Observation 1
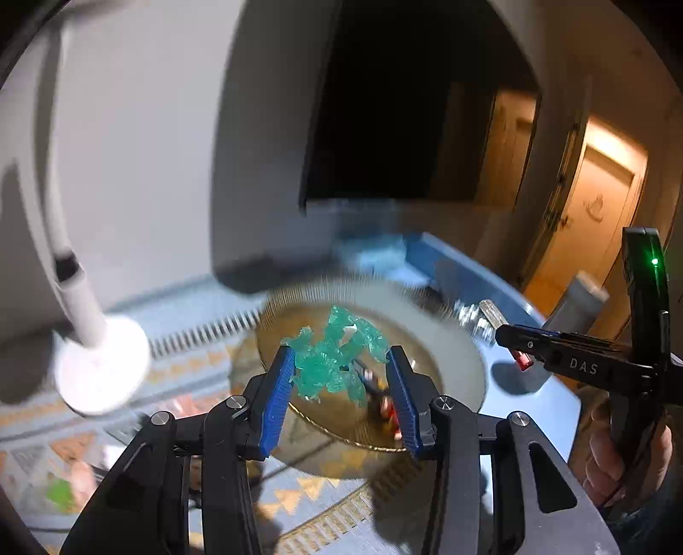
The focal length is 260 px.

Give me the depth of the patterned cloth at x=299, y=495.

18 centimetres

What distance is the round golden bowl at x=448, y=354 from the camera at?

33 centimetres

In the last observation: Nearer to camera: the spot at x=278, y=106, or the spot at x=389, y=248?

The spot at x=278, y=106

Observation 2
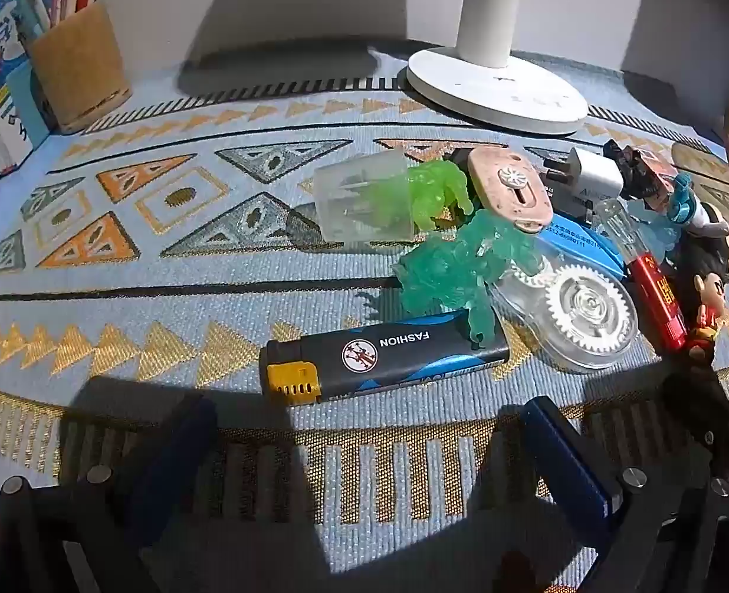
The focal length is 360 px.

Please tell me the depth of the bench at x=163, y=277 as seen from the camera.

14 centimetres

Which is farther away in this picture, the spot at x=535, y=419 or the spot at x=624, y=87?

The spot at x=624, y=87

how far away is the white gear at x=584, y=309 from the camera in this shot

12 centimetres

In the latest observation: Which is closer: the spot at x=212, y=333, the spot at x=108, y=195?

The spot at x=212, y=333

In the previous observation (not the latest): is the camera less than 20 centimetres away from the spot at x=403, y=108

Nope

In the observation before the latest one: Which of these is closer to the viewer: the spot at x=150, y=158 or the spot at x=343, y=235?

The spot at x=150, y=158

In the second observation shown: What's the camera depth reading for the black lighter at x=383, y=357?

11 centimetres

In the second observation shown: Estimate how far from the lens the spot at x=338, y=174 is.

13 centimetres

